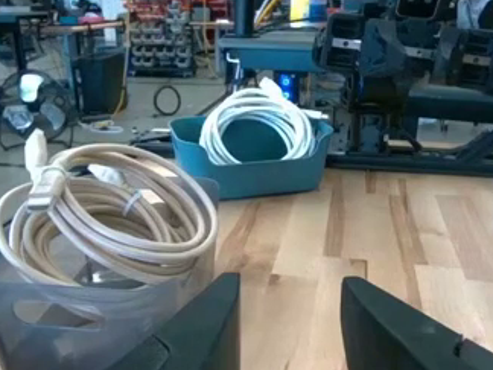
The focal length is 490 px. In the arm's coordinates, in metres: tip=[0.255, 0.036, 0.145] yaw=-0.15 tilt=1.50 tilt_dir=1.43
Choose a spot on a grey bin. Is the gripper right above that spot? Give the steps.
Grey bin: pixel (44, 335)
Where the gripper would land: below the picture
Gap right in the picture: about -0.144 m
Gap up in the picture: about 0.165 m
Picture right, in the arm's axes = (cos(yaw), sin(yaw)) = (cos(-0.15), sin(-0.15)) = (0.989, -0.149)
Picture up, in the arm's axes = (-sin(yaw), cos(yaw)) = (0.149, 0.989)
Move = gap right * picture right + gap up * picture up = -0.144 * (0.989, -0.149) + 0.165 * (0.149, 0.989) = (-0.118, 0.185) m
Target = tip + move = (0.255, 0.036) + (-0.118, 0.185) = (0.137, 0.221) m
Length of the move = sqrt((-0.118)^2 + 0.185^2) = 0.219 m
Lined up (within 0.02 m)? 0.219 >= 0.02, so no
